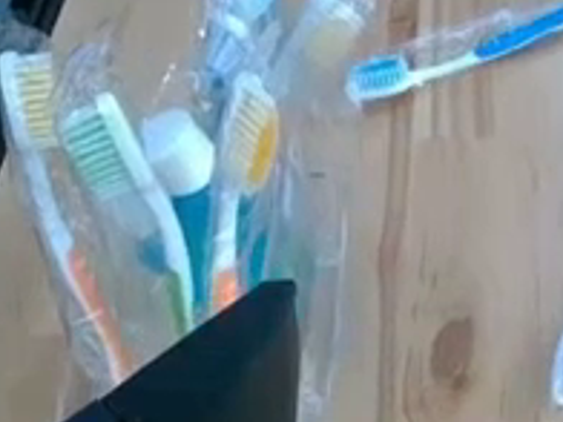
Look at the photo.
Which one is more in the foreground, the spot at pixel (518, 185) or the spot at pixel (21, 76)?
the spot at pixel (21, 76)
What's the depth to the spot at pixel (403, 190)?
0.415 m
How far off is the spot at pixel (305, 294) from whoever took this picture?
0.403 m
